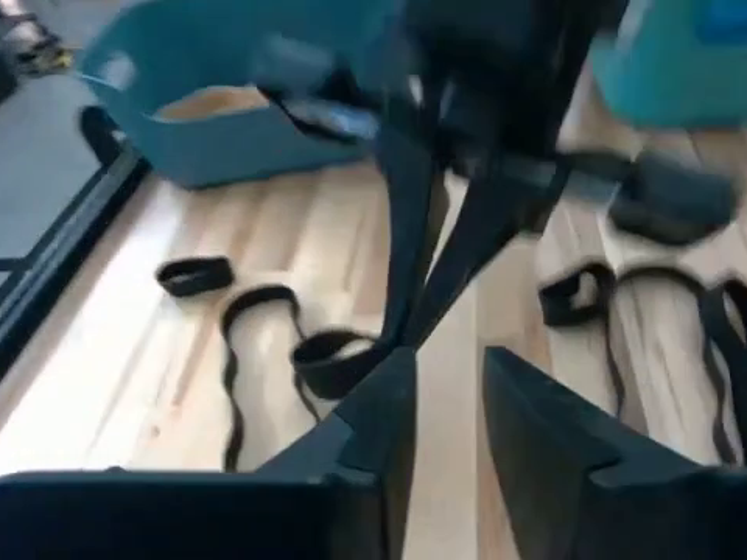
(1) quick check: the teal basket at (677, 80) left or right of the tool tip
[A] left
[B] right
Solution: B
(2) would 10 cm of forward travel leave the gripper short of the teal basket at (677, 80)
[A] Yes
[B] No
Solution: A
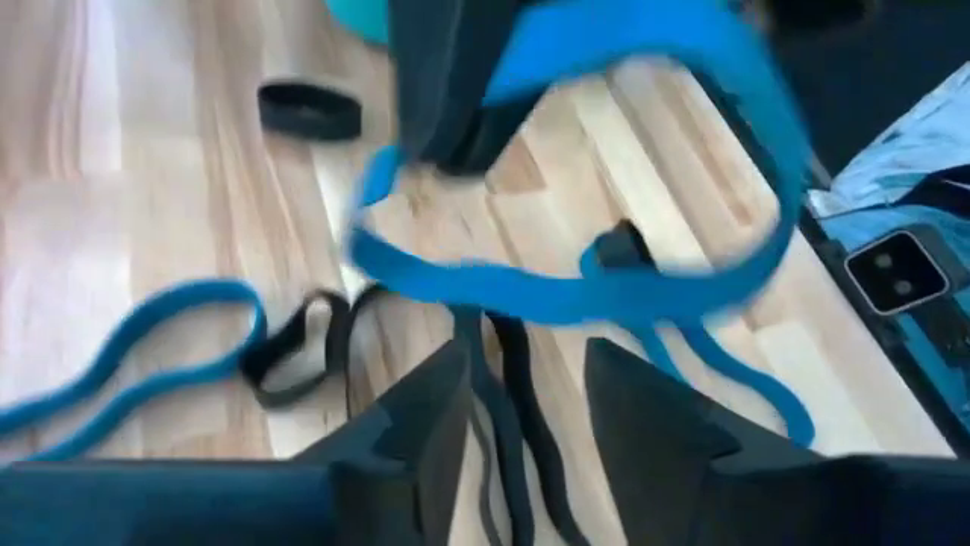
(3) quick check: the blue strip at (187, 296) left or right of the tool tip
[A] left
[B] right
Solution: A
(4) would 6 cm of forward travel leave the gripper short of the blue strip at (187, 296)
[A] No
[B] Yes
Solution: B
